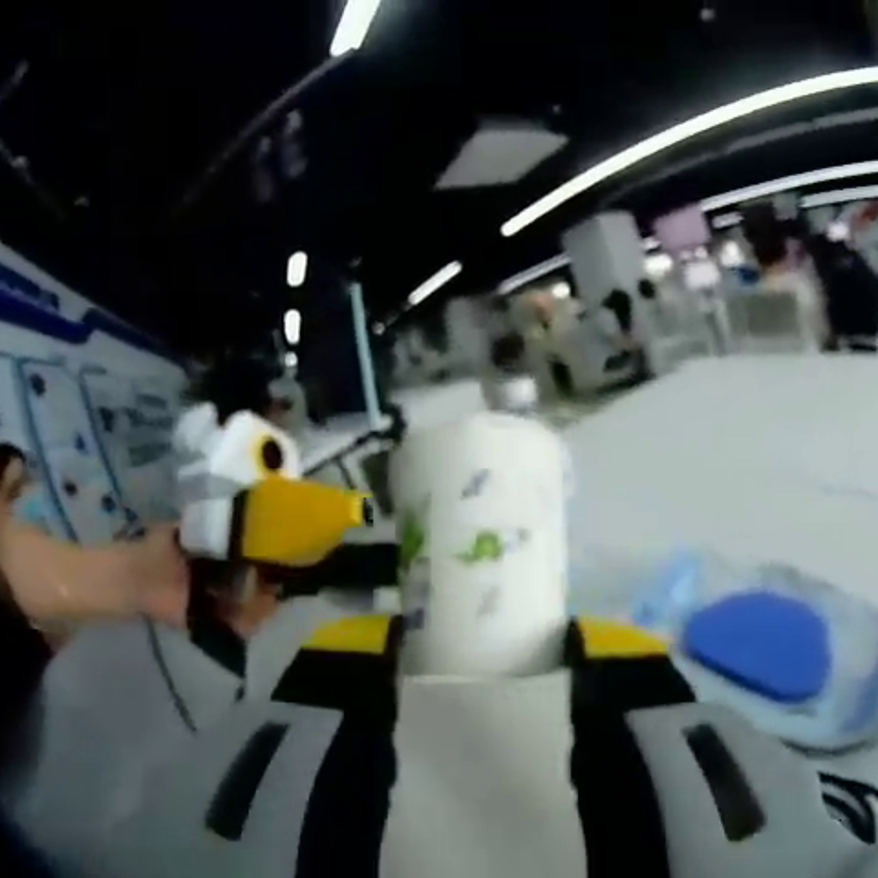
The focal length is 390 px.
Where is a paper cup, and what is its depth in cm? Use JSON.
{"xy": [480, 483], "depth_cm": 11.3}
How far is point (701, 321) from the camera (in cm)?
237.8
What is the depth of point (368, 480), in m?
1.88
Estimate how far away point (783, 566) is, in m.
0.21
